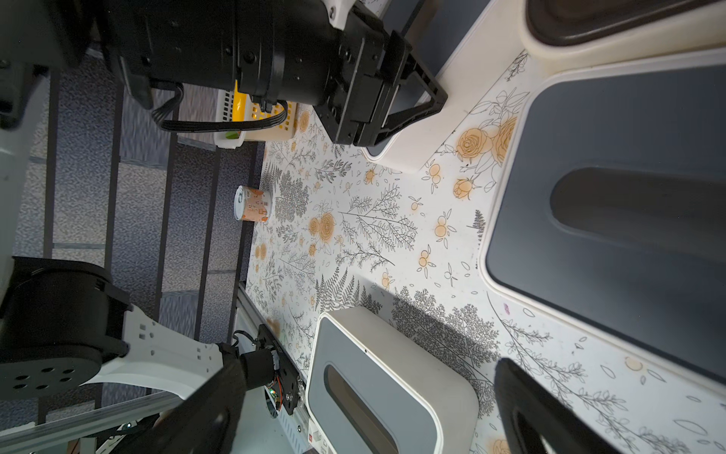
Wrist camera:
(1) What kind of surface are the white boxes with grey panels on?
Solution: A white surface with a floral print
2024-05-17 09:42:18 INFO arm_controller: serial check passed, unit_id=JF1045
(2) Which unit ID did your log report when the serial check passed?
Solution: The log reported unit ID JF1045.
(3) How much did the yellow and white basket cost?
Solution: Can't tell from a photo.
(4) How wide is the can near column 253, row 204 where the fingers would close on it? No need to be exact.
Solution: About 0.09 meters, judging by the image.
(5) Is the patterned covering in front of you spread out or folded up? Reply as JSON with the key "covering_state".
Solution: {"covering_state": "spread out"}
